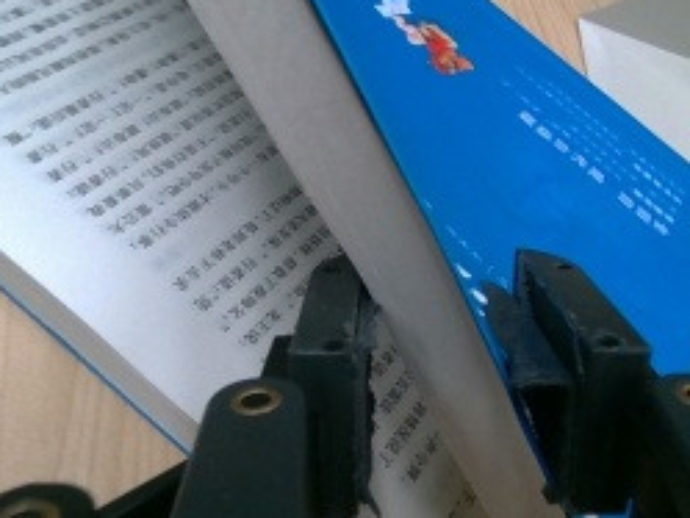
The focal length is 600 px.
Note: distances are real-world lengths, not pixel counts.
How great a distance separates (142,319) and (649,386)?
0.377ft

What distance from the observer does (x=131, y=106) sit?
17.4 cm

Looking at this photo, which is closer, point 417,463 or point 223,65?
point 417,463

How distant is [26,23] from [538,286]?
164 millimetres

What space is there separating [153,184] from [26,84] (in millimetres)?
44

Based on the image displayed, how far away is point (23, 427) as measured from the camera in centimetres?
13.2

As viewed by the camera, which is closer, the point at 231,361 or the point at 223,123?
the point at 231,361

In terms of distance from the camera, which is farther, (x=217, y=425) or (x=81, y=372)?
(x=81, y=372)

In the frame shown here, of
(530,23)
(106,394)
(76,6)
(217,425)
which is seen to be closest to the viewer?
(217,425)

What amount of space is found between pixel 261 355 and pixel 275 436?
88mm

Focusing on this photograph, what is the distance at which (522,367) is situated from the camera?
3.21 inches

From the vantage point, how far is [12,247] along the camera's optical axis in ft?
0.48

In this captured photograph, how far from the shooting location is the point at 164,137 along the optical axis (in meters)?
0.17

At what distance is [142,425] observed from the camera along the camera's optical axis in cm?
13.8

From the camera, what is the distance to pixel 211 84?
18.7 centimetres

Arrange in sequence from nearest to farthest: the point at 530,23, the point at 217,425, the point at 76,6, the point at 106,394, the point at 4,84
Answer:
the point at 217,425 → the point at 106,394 → the point at 4,84 → the point at 76,6 → the point at 530,23

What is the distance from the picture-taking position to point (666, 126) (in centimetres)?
25.0

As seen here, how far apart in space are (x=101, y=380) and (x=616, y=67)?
0.790ft

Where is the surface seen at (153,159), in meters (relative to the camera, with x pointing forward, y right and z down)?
(0.168, -0.052, -0.027)

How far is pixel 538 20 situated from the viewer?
0.853 ft

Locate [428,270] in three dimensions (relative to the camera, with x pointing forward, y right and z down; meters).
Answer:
(0.089, 0.012, 0.002)

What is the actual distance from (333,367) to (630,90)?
23.6 centimetres

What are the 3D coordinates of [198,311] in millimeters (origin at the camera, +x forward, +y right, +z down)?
(152, -36, 13)
